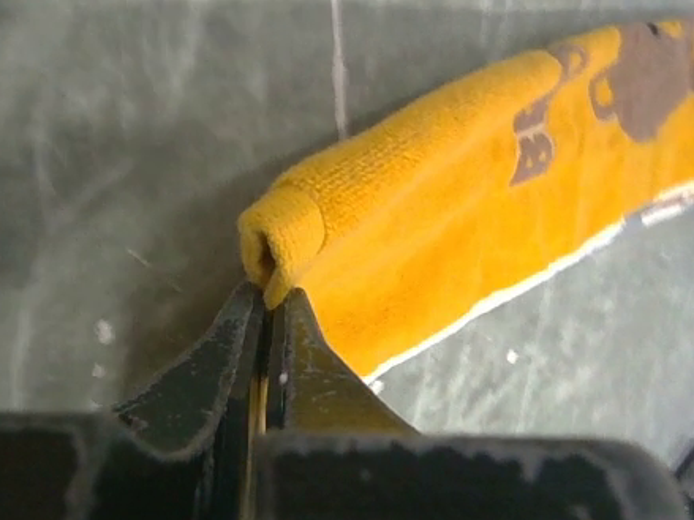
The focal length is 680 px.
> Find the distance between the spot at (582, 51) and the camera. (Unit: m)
Roughly 0.330 meters from the viewpoint.
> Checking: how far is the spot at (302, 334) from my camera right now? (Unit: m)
0.109 meters or so.
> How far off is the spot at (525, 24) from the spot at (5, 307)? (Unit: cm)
That's roughly 25.7 centimeters.
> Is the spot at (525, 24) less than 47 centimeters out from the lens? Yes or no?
Yes.
